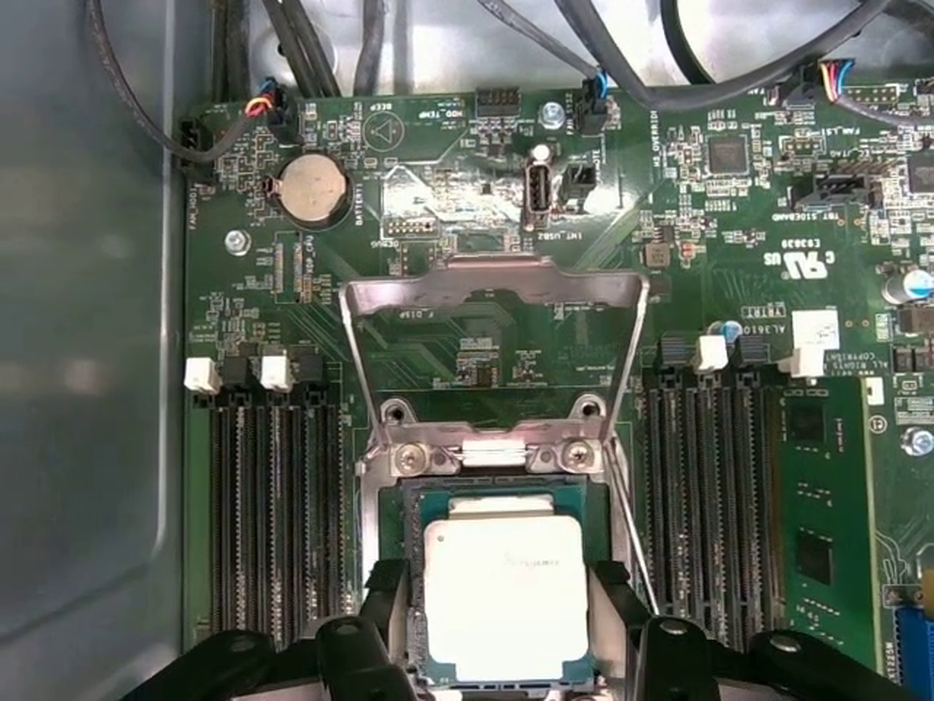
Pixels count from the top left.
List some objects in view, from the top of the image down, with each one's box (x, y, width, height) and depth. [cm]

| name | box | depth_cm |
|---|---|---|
| black cable | [282, 0, 59, 96] | 18.6 |
| black cable | [555, 0, 338, 111] | 13.3 |
| black cable | [86, 0, 166, 164] | 14.0 |
| black cable | [263, 0, 58, 98] | 18.6 |
| black cable | [353, 0, 32, 96] | 18.8 |
| black cable | [660, 0, 55, 85] | 17.6 |
| black cable | [226, 0, 26, 101] | 19.1 |
| black cable | [210, 0, 19, 104] | 18.8 |
| green motherboard | [185, 88, 749, 590] | 15.6 |
| metal CPU socket bracket | [340, 254, 309, 314] | 16.3 |
| black memory slot | [718, 387, 26, 261] | 16.1 |
| black memory slot | [734, 387, 31, 253] | 16.1 |
| black memory slot | [683, 387, 29, 242] | 16.0 |
| black memory slot | [645, 388, 28, 225] | 16.2 |
| black memory slot | [661, 388, 29, 228] | 16.3 |
| black memory slot | [695, 388, 30, 250] | 16.1 |
| black memory slot | [254, 407, 19, 225] | 16.4 |
| black memory slot | [286, 407, 22, 234] | 16.4 |

